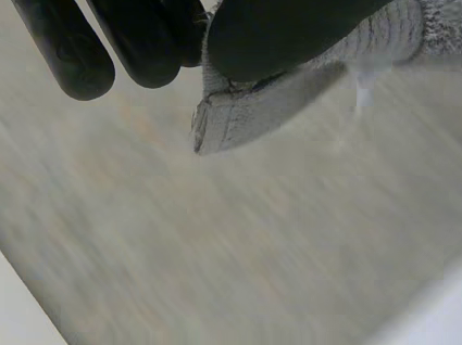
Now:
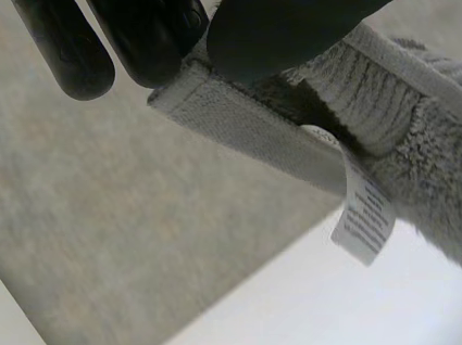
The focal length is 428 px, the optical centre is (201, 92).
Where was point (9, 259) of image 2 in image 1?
[83, 329]
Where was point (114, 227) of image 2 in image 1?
[202, 283]
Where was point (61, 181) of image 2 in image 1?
[134, 230]
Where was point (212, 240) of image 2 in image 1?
[327, 293]
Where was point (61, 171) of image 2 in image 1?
[133, 219]
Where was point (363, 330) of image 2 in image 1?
out of view
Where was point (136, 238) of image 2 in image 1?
[230, 295]
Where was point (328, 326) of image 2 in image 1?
out of view
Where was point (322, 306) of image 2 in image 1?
out of view
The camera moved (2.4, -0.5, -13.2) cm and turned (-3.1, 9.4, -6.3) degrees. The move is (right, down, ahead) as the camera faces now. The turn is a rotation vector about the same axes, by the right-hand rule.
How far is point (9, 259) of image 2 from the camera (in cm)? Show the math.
In image 1: (83, 329)
Lens distortion: small
With the camera's turn undone = (83, 329) rotated by (3.1, -9.4, 6.3) degrees = (-18, 295)
Shift in y = 295 − 259 = 36 px
Pixels from centre = 295 − 92 = 203 px
Depth = (focal length × move down − pixels from centre × move ahead) / shift = (428 × (-0.5) − 203 × (-13.2)) / 36 = (-214 − (-2679.6)) / 36 = 2465.6 / 36 = 68.5 cm
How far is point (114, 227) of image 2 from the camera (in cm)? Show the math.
In image 1: (202, 283)
Lens distortion: small
With the camera's turn undone = (202, 283) rotated by (3.1, -9.4, 6.3) degrees = (112, 254)
Shift in y = 254 − 227 = 27 px
Pixels from centre = 254 − 92 = 162 px
Depth = (focal length × move down − pixels from centre × move ahead) / shift = (428 × (-0.5) − 162 × (-13.2)) / 27 = (-214 − (-2138.4)) / 27 = 1924.4 / 27 = 71.3 cm
